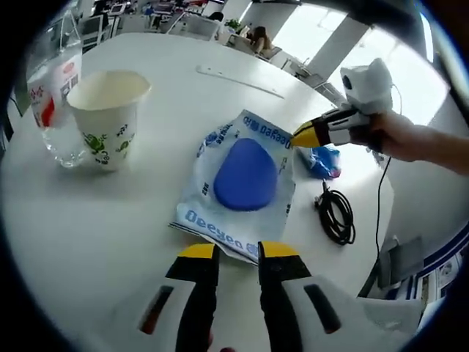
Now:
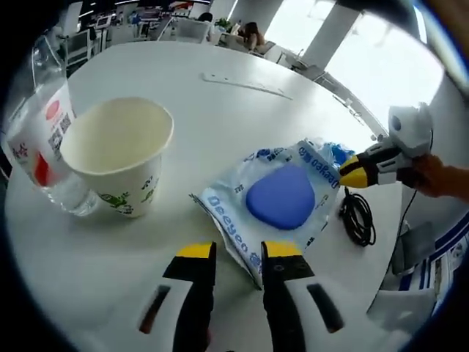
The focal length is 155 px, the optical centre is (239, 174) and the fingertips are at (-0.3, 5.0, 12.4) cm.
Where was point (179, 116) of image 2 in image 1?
[165, 98]
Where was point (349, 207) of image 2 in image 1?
[325, 200]
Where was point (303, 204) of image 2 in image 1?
[266, 179]
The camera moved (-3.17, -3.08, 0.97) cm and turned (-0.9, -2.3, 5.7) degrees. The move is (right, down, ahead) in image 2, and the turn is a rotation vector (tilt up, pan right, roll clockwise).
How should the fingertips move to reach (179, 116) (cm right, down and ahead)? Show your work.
In image 1: (165, 98)
Lens distortion: too large to triangulate
Depth ≈ 20.4 cm
Right of the camera ≈ -8.8 cm
Down from the camera ≈ -8.6 cm
From the fingertips = (right, down, depth) − fingertips = (-8.8, -8.6, 20.4) − (-0.3, 5.0, 12.4) = (-8.5, -13.6, 8.0) cm
Is that point where the fingertips would close? no
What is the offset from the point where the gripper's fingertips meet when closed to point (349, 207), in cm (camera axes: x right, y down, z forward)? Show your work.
In image 1: (325, 200)
Lens distortion: too large to triangulate
Depth ≈ 20.6 cm
Right of the camera ≈ 18.3 cm
Down from the camera ≈ 5.4 cm
From the fingertips = (right, down, depth) − fingertips = (18.3, 5.4, 20.6) − (-0.3, 5.0, 12.4) = (18.6, 0.4, 8.2) cm
Is that point where the fingertips would close? no
